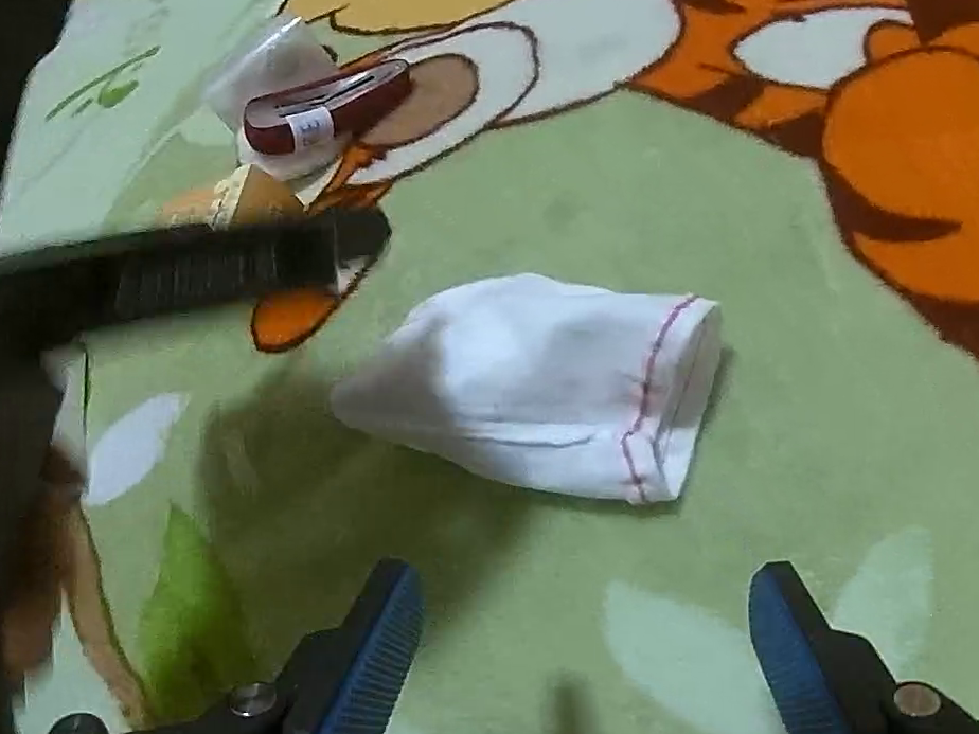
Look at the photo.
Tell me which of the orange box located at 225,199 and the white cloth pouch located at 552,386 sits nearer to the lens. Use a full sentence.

The nearer to the camera, of the orange box located at 225,199 and the white cloth pouch located at 552,386, is the white cloth pouch.

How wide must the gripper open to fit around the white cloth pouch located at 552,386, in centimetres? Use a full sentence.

A grasp on the white cloth pouch located at 552,386 requires a jaw opening of about 7.2 cm.

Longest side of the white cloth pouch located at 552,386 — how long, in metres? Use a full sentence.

In the real world, the longest dimension of the white cloth pouch located at 552,386 is about 0.120 m.

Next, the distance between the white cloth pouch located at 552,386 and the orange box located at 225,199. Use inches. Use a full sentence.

The distance of the white cloth pouch located at 552,386 from the orange box located at 225,199 is about 8.1 in.

